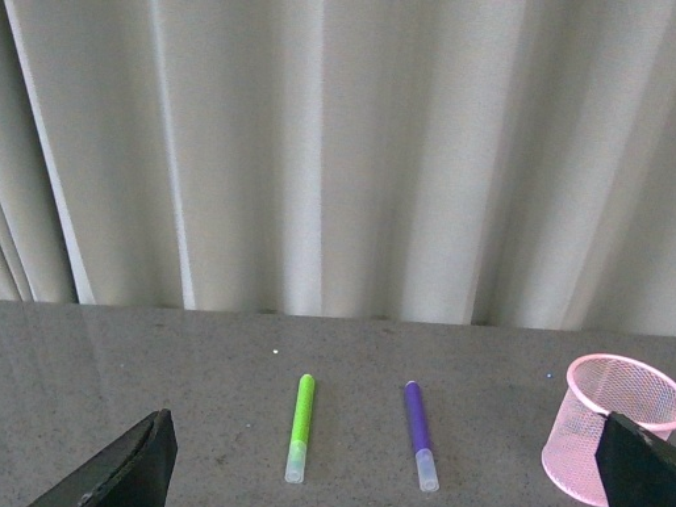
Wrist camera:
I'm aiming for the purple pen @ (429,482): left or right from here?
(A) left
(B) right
(B)
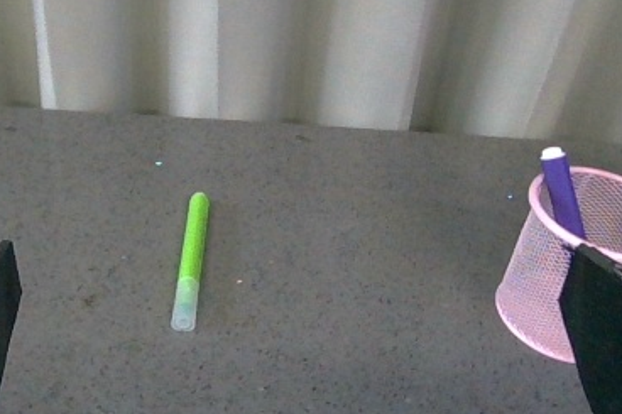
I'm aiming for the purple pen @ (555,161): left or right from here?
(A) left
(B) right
(B)
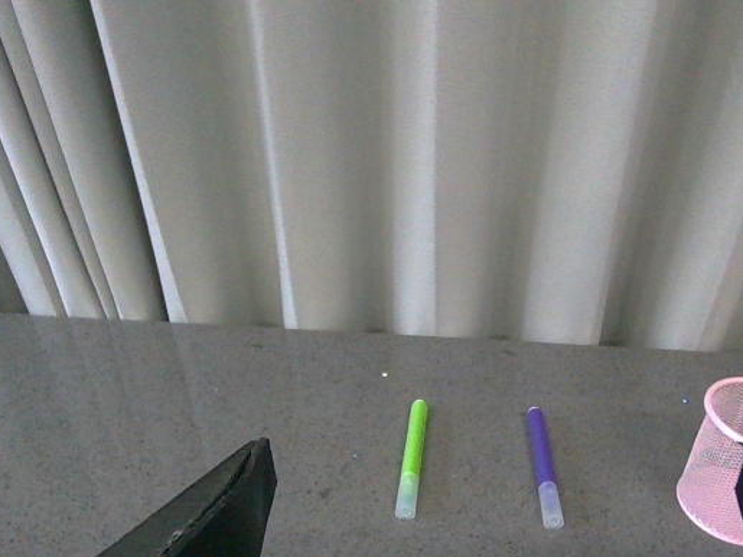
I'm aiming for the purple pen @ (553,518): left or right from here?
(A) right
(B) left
(A)
